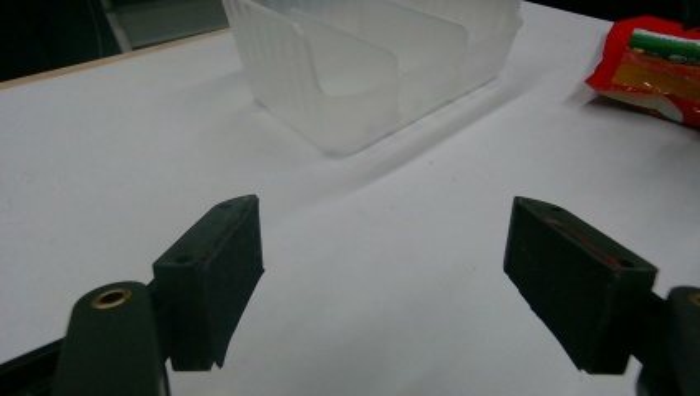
**Seen from the camera, which is farther off, the packet at [652, 70] or the container at [372, 66]?**
the packet

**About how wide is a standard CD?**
A standard CD is about 12 centimetres across.

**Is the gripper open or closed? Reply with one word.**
Open

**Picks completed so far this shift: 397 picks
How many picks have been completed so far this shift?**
397 picks

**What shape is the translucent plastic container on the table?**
Rectangular, like an open-topped box

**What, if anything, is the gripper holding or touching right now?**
The gripper isn't holding anything.

